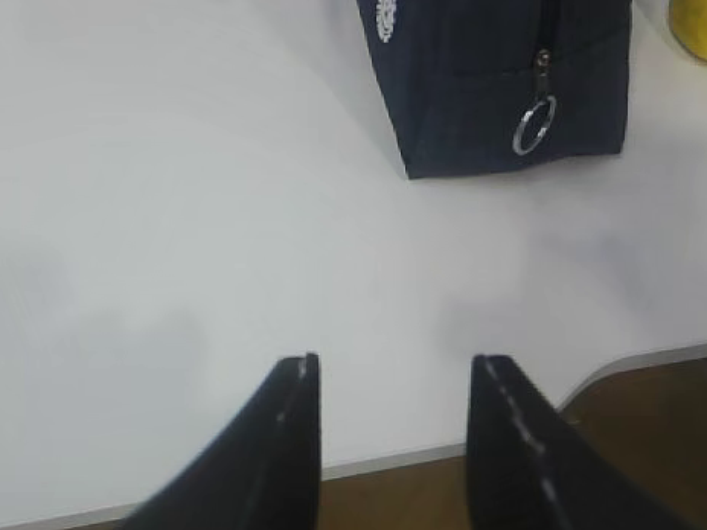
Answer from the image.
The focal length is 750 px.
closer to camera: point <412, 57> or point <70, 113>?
point <412, 57>
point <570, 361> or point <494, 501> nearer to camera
point <494, 501>
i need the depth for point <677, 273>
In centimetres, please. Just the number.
36.7
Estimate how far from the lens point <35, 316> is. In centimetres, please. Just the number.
36.6
